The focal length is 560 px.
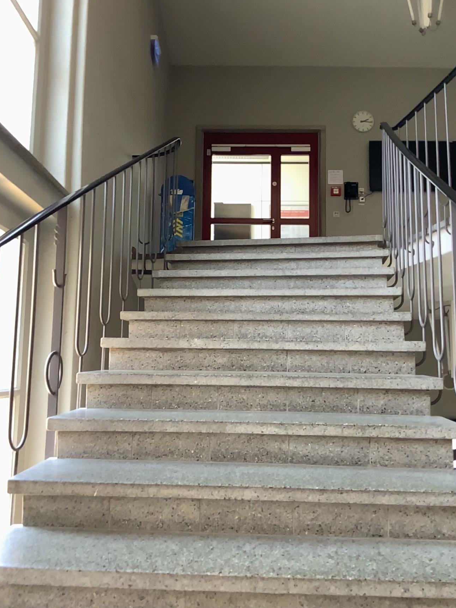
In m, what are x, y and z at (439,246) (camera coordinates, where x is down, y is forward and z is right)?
(-0.26, 2.56, 0.96)

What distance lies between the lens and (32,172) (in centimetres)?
269

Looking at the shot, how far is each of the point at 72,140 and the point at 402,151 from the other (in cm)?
213

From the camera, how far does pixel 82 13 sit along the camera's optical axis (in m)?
3.47

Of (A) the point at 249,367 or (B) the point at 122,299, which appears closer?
(A) the point at 249,367

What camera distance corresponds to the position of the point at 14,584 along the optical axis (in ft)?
5.16

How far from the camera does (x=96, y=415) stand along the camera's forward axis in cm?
230

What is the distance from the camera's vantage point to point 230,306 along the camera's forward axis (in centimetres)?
320

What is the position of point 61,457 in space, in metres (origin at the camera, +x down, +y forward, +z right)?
(0.61, 2.24, -0.66)

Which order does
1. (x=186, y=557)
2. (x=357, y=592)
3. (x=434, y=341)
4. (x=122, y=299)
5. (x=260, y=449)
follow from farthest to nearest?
(x=122, y=299), (x=434, y=341), (x=260, y=449), (x=186, y=557), (x=357, y=592)

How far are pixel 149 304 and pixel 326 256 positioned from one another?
4.67 feet

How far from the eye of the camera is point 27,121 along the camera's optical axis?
3.09m

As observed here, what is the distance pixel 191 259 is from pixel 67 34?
1.69 m

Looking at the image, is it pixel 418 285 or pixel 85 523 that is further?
pixel 418 285

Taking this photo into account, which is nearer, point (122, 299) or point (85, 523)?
point (85, 523)

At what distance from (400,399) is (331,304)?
86 centimetres

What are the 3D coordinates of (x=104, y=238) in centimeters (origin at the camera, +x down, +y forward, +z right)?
(-38, 320, -71)

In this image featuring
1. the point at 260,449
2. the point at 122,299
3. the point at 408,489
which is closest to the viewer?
the point at 408,489

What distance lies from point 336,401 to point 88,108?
2.57 metres

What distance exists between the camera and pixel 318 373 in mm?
2569

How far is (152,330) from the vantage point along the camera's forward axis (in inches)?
124

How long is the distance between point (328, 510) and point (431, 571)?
356 millimetres

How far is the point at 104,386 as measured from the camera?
2.60 metres
